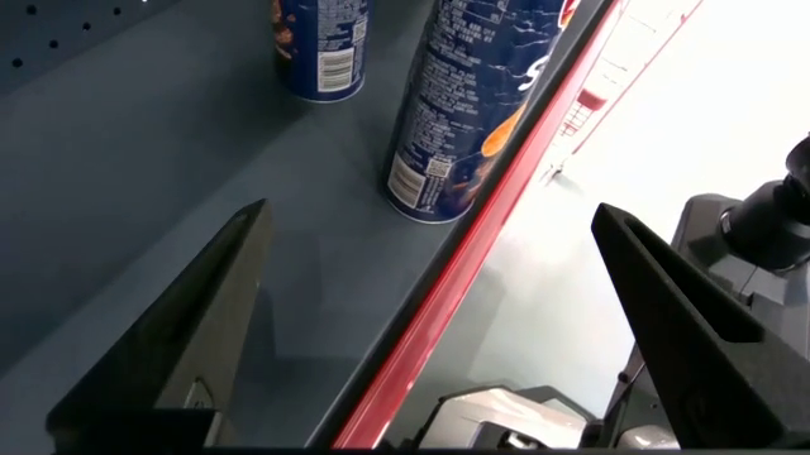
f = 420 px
object width the barcode seen at <336, 62> ... 0.024 m.
camera-to-can seen at <487, 37> distance ... 0.163 m.
the barcode seen at <336, 62> depth from viewpoint ... 0.277 m.
